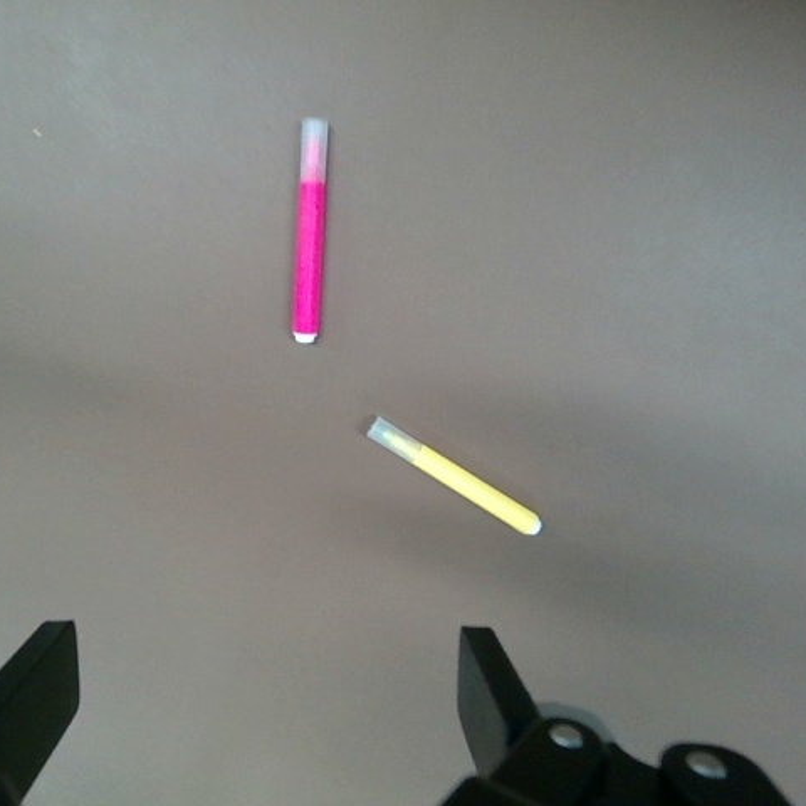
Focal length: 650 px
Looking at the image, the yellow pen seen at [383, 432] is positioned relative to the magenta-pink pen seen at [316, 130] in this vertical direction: down.
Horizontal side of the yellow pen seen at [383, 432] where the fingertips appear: left
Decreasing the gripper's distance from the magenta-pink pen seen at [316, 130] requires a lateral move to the right.
